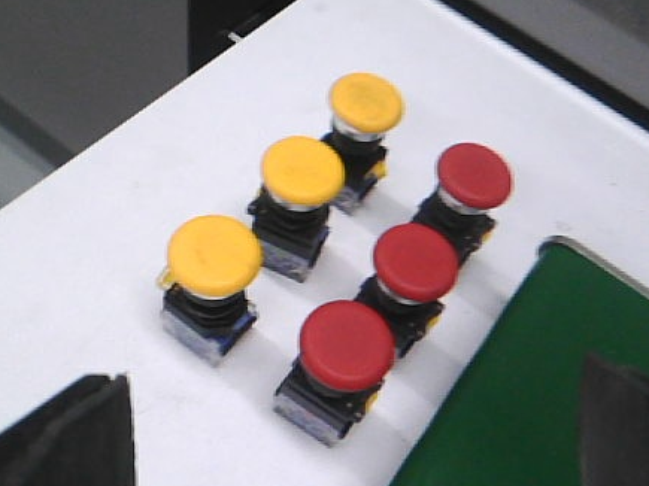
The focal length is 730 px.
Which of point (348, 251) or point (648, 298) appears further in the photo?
point (348, 251)

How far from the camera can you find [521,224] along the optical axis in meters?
0.428

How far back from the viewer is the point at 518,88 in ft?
1.611

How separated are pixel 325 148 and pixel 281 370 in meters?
0.109

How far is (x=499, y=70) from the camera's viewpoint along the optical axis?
0.497 m

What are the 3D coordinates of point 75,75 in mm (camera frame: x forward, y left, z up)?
(999, 332, 224)

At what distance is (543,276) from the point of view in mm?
327

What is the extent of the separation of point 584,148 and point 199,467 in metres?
0.312

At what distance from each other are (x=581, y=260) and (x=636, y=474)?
250 millimetres

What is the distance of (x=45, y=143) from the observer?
1.249m

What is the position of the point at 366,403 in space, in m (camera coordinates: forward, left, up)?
(0.313, -0.018, -0.069)

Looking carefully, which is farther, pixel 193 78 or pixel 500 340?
pixel 193 78

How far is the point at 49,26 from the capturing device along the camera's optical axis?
3.098 feet

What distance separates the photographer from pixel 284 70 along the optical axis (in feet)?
1.517

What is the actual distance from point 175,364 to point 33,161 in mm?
1063

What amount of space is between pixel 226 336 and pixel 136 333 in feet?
0.162

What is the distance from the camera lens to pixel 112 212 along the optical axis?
0.386 meters

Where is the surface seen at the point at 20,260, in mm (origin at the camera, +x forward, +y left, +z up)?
(363, 147, -8)

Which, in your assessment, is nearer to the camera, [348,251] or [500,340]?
[500,340]

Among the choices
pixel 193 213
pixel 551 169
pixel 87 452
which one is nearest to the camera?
pixel 87 452

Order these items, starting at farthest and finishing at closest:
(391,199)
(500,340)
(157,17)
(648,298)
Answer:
(157,17), (391,199), (648,298), (500,340)

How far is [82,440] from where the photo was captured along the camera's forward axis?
0.094 metres

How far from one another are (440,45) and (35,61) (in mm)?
739
